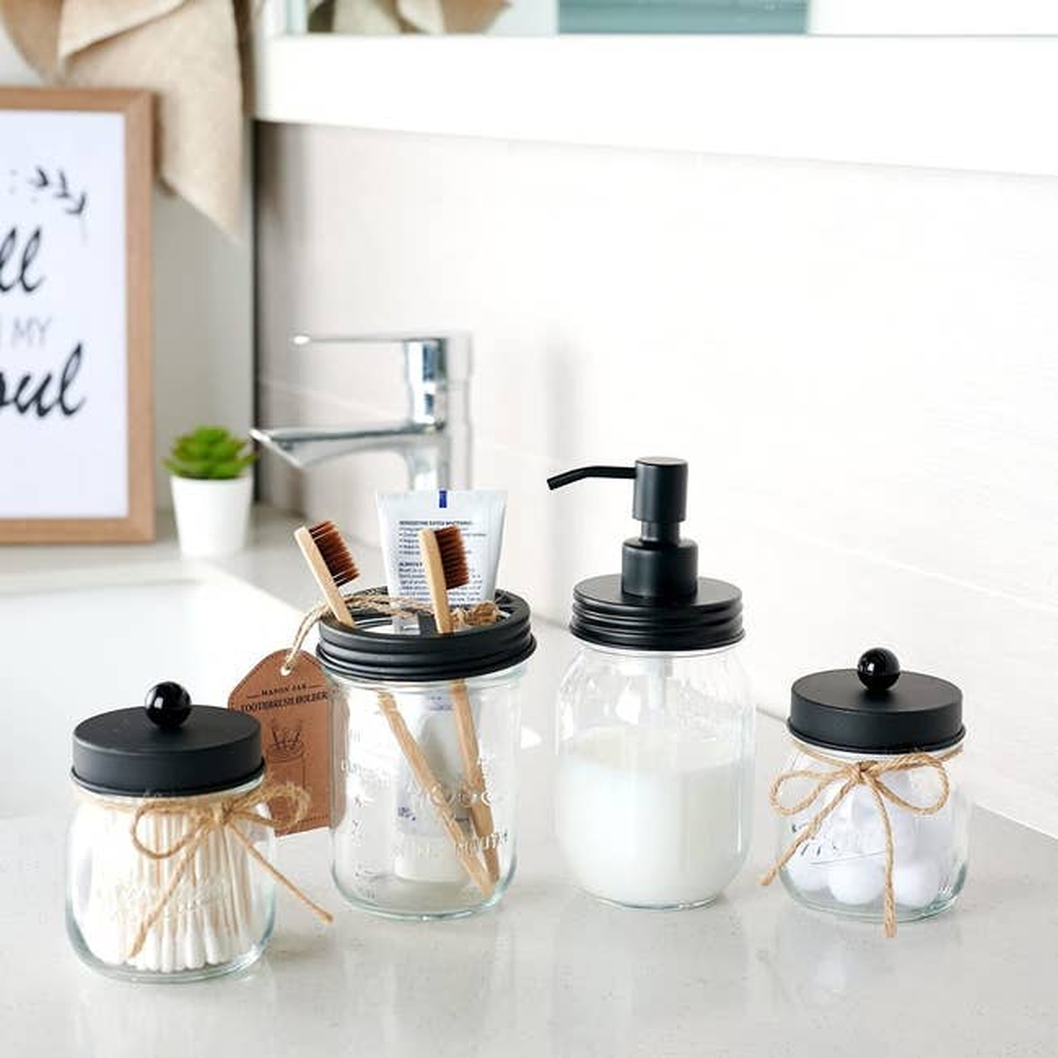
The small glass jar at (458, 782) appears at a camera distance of 1.1 meters.
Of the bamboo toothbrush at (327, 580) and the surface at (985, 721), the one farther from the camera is the surface at (985, 721).
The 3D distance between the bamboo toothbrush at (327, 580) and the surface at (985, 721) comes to 0.4 meters.
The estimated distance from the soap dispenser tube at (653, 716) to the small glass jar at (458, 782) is 0.1 meters.
